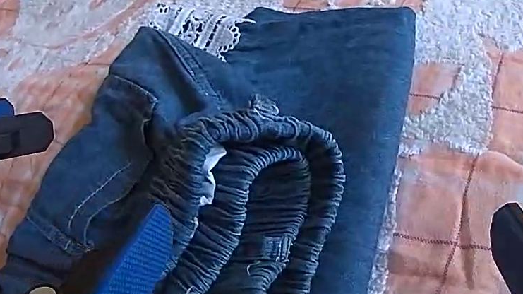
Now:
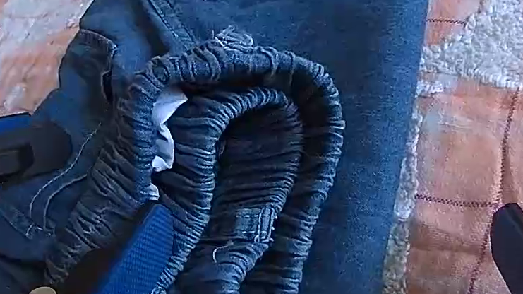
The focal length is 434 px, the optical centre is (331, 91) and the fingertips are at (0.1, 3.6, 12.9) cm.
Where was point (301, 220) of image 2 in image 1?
[311, 247]
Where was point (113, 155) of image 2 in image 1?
[164, 190]
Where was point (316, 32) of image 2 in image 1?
[321, 101]
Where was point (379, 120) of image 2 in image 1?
[369, 175]
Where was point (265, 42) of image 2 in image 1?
[285, 109]
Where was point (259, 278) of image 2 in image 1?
[275, 289]
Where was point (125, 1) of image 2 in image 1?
[156, 56]
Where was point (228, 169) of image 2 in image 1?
[250, 205]
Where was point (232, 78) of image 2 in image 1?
[264, 138]
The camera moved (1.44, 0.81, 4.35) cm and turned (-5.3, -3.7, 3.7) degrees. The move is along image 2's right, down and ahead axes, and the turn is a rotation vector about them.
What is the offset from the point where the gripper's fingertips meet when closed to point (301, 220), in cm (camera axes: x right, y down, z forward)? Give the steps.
Same point in image 1: (311, 247)
Lens distortion: small
Without the rotation = (311, 247) rotated by (5.3, 3.7, -3.7) degrees = (348, 203)
Parallax in x = 348 - 301 = 47 px
Pixels from centre = 348 - 331 = 17 px
Depth = (focal length × move right - pixels from centre × move ahead) / parallax = (434 × 1.44 - 17 × 4.35) / 47 = (624.96 - 73.95) / 47 = 551.01 / 47 = 11.7 cm
Right of the camera = (x - centre x) × depth / focal length = (301 - 331) × 11.7 / 434 = -0.8 cm
Down from the camera = (y - centre y) × depth / focal length = (220 - 91) × 11.7 / 434 = 3.5 cm
From the fingertips = (right, down, depth) - fingertips = (-0.8, 3.5, 11.7) - (0.1, 3.6, 12.9) = (-0.9, -0.1, -1.2) cm
Between the fingers? yes
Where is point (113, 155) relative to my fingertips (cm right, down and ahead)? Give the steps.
Same point in image 1: (164, 190)
Lens distortion: too large to triangulate
Estimated depth ≈ 11.5 cm
Right of the camera ≈ -6.4 cm
Down from the camera ≈ 1.9 cm
From the fingertips = (right, down, depth) - fingertips = (-6.4, 1.9, 11.5) - (0.1, 3.6, 12.9) = (-6.5, -1.7, -1.4) cm
Between the fingers? no
